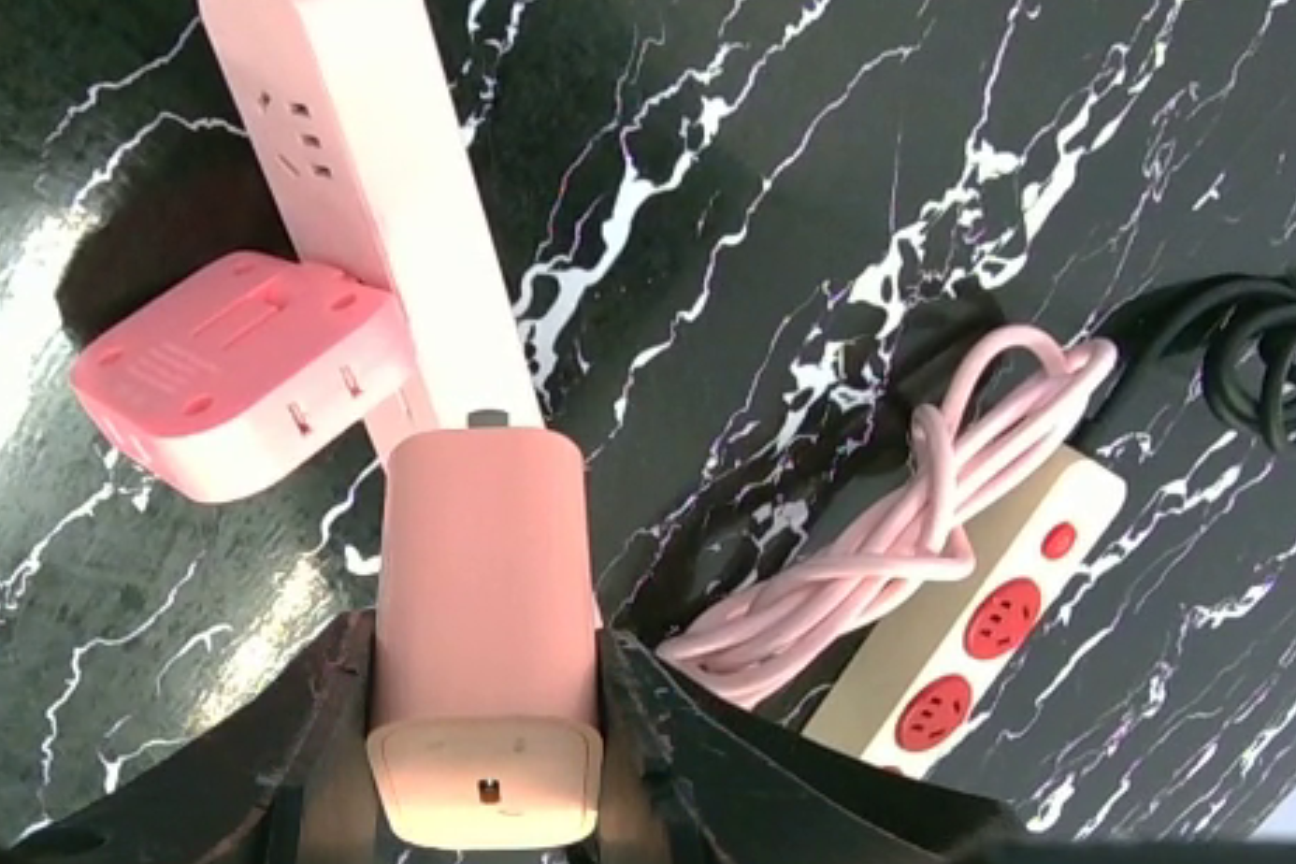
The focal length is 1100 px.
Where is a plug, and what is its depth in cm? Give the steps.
Location: (234, 366)
Edge pixels: (123, 451), (371, 286)
Apparent span = √((371 − 123)² + (451 − 286)²) = 298 px
Physical span ≈ 5.7 cm
Distance from the camera = focal length × physical span / apparent span = 1100 × 5.7 / 298 = 21.0 cm
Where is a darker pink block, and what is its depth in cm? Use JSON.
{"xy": [483, 542], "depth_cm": 13.6}
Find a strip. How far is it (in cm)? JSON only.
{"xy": [371, 141], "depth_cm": 19.8}
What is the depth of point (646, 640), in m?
0.378
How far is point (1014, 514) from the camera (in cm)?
39.2
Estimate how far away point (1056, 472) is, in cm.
38.5
